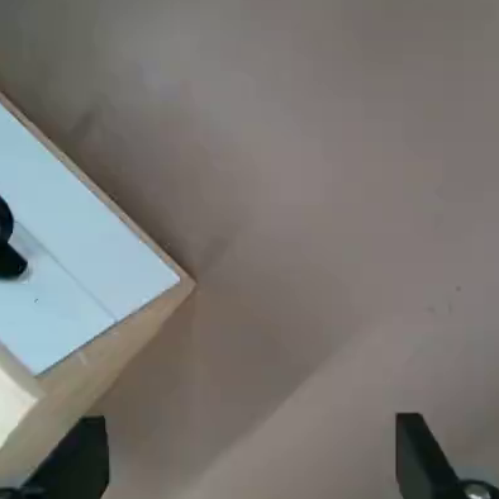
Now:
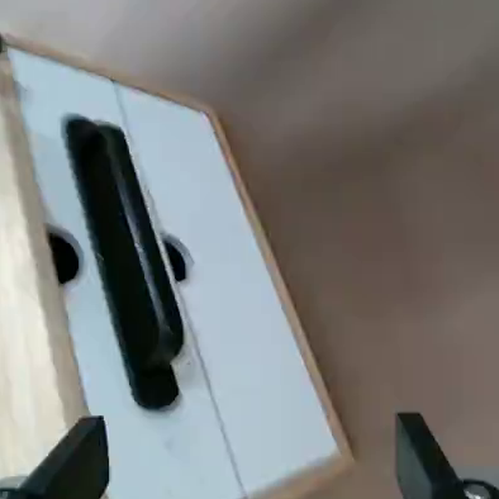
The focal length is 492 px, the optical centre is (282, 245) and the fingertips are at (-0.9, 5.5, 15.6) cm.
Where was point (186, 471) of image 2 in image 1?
[59, 312]
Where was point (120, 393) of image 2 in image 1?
out of view
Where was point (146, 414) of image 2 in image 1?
[3, 283]
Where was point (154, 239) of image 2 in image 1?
out of view
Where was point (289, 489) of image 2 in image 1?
[151, 309]
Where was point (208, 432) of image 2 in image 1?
[64, 284]
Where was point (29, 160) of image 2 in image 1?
out of view
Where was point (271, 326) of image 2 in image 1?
[84, 203]
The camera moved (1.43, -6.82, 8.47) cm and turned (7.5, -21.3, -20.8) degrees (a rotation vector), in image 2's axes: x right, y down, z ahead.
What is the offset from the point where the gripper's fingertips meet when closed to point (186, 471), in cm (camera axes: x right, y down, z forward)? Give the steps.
Same point in image 1: (59, 312)
Lens distortion: small
Corrected for the turn = (59, 312) rotated by (-7.5, 21.3, 20.8) degrees = (231, 322)
Shift in y = 322 − 471 = -149 px
Pixels from centre = 322 − 245 = 77 px
Depth = (focal length × move down − pixels from centre × move ahead) ÷ shift = (492 × (-6.82) − 77 × 8.47) ÷ (-149) = (-3355.44 − 652.19) ÷ (-149) = -4007.63 ÷ (-149) = 26.9 cm
Right of the camera ≈ -5.3 cm
Down from the camera ≈ 12.5 cm
Offset = (right, down, depth) − fingertips = (-5.3, 12.5, 26.9) − (-0.9, 5.5, 15.6) = (-4.4, 7.0, 11.3) cm
Would the fingertips close on that exact spot? no
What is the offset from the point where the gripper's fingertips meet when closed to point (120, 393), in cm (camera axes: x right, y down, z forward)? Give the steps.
Same point in image 1: out of view, so can't triangulate
Depth ≈ 26.3 cm
Right of the camera = (x − centre x) × depth ÷ focal length = (120 − 282) × 26.3 ÷ 492 = -8.7 cm
Down from the camera = (y − centre y) × depth ÷ focal length = (393 − 245) × 26.3 ÷ 492 = 7.9 cm
Offset = (right, down, depth) − fingertips = (-8.7, 7.9, 26.3) − (-0.9, 5.5, 15.6) = (-7.8, 2.4, 10.7) cm
Would the fingertips close on that exact spot? no
